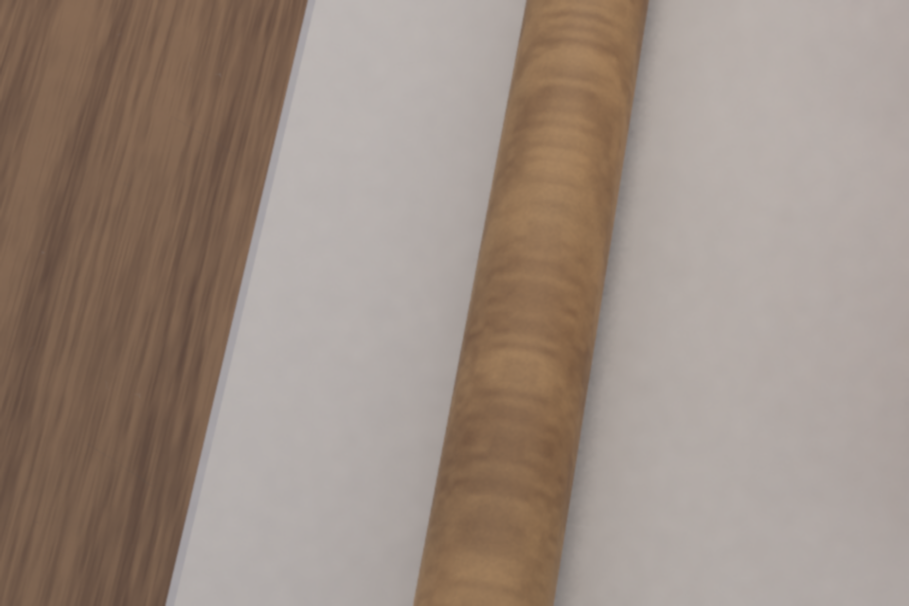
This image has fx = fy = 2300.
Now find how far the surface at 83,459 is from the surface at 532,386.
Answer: They're about 101.5 centimetres apart.
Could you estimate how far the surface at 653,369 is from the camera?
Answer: The camera is 45.0 centimetres from the surface at 653,369.
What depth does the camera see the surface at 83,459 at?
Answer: 140.4 centimetres from the camera.
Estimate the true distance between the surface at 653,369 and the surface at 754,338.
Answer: About 2.1 centimetres, straight-line.
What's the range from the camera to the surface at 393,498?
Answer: It's roughly 43.8 centimetres from the lens.
